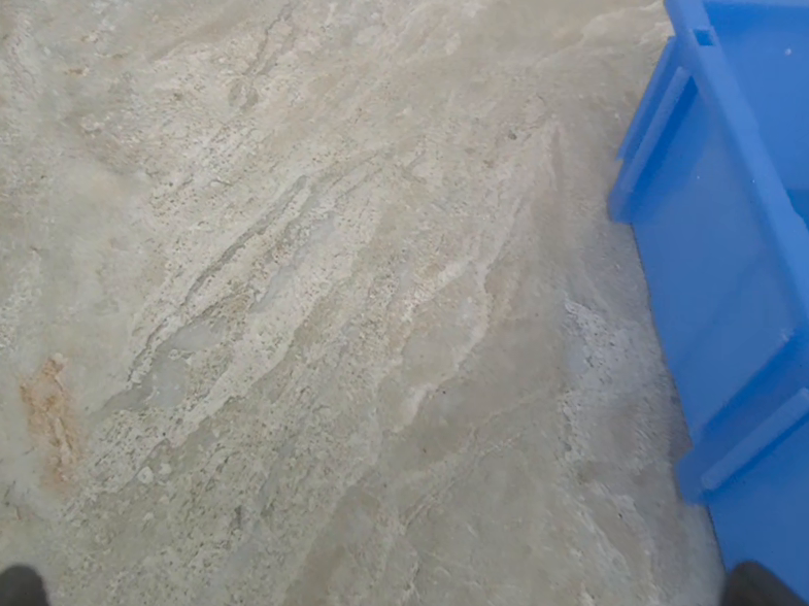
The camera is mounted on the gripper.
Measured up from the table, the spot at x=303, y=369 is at 0.0 centimetres.
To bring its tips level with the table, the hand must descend 17.4 centimetres.
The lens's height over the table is 27.9 centimetres.
